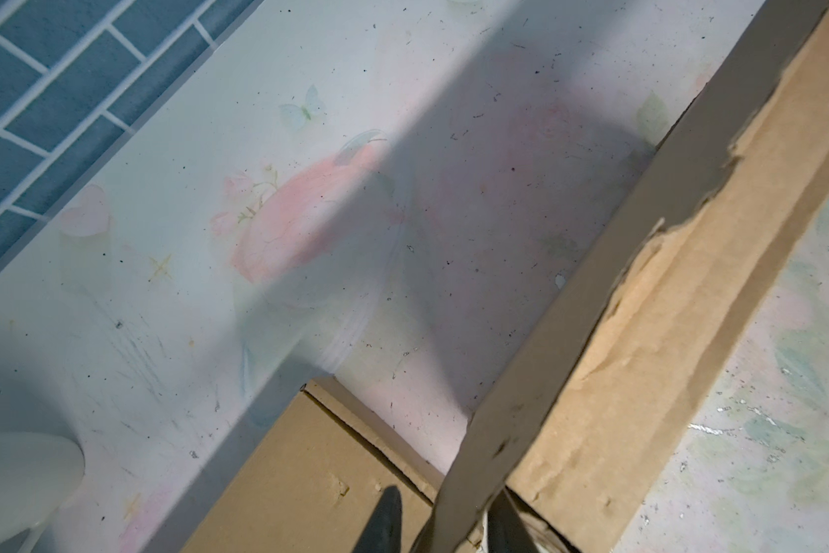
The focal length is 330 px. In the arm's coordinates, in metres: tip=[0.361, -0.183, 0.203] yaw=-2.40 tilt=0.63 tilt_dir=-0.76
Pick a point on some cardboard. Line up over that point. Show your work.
Cardboard: pixel (639, 327)
Going straight down, the gripper lands at: (438, 491)
Error right in the image ~ 0.078 m
Error up in the image ~ 0.048 m
Image right, in the arm's axes = (cos(yaw), sin(yaw)) = (cos(-2.40), sin(-2.40)) = (-0.737, -0.675)
Image up, in the arm's axes = (-sin(yaw), cos(yaw)) = (0.675, -0.737)
Move = error right * image right + error up * image up = 0.078 * (-0.737, -0.675) + 0.048 * (0.675, -0.737) = (-0.025, -0.088) m
Target = tip + move = (0.361, -0.183) + (-0.025, -0.088) = (0.336, -0.271) m
Length of the move = sqrt((-0.025)**2 + (-0.088)**2) = 0.091 m
Lined up before the move (within 0.02 m)? 0.091 >= 0.02, so no
